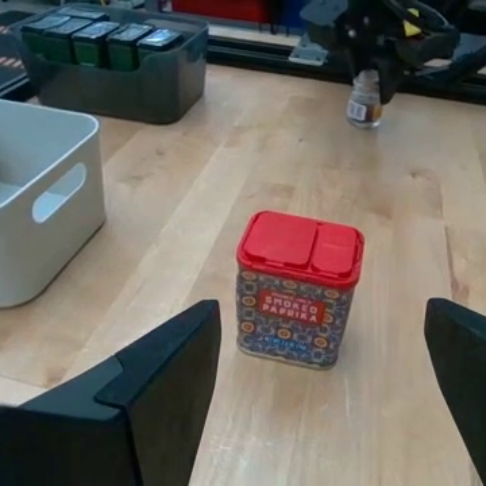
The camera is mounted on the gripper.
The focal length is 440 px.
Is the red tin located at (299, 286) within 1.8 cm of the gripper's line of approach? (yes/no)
no
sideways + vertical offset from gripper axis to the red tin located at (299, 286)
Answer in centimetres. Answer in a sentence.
To center the red tin located at (299, 286) on the tool axis, the gripper moves 0.1 cm to the right and 4.2 cm down.
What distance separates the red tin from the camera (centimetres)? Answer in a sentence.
Relative to the camera, the red tin sits at a depth of 22.9 cm.
